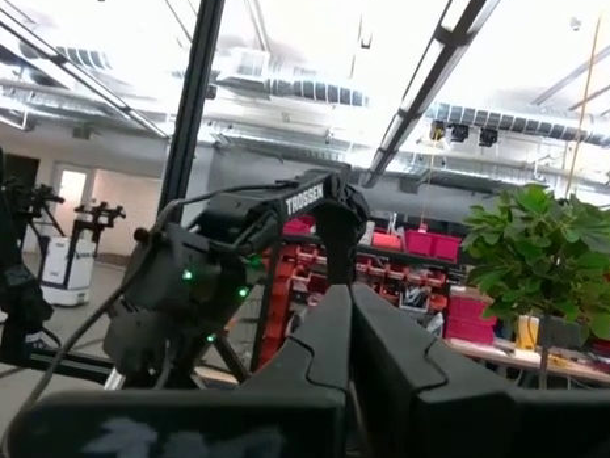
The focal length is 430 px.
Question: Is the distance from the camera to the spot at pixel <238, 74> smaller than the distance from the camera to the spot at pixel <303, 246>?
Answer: No

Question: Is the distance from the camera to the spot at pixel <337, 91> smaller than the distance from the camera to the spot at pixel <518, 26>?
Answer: No

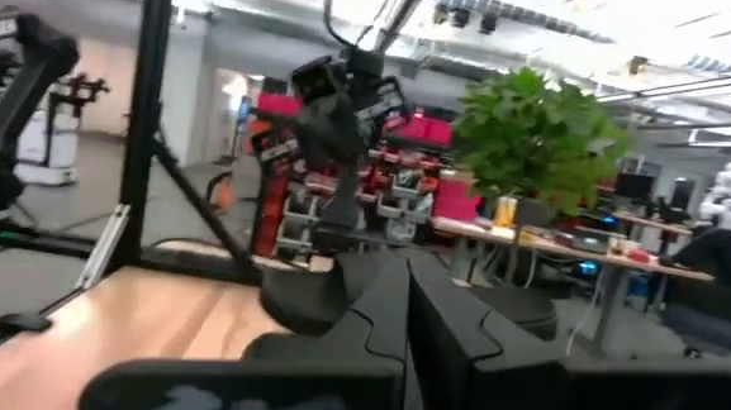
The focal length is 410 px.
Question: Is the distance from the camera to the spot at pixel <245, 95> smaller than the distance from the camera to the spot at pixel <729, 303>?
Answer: No

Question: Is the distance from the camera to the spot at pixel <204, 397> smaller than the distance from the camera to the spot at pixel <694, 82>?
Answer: Yes

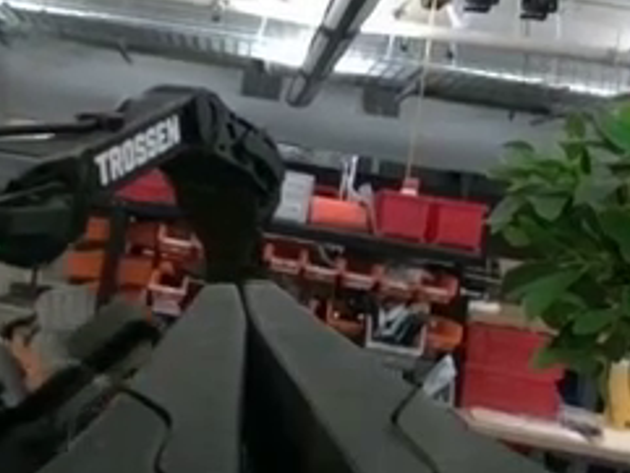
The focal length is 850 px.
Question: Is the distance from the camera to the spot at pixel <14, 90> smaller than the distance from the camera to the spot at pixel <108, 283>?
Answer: No

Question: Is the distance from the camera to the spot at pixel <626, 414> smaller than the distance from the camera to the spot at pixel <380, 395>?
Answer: No

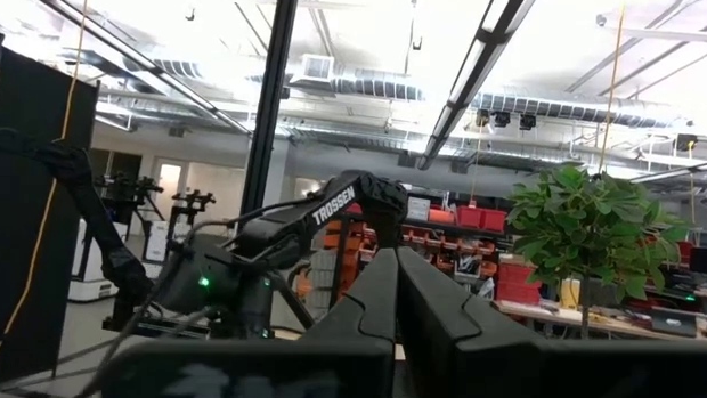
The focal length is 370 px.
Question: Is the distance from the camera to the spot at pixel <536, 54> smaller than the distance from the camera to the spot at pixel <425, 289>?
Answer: No

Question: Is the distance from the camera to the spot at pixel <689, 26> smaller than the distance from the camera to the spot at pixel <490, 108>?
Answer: Yes

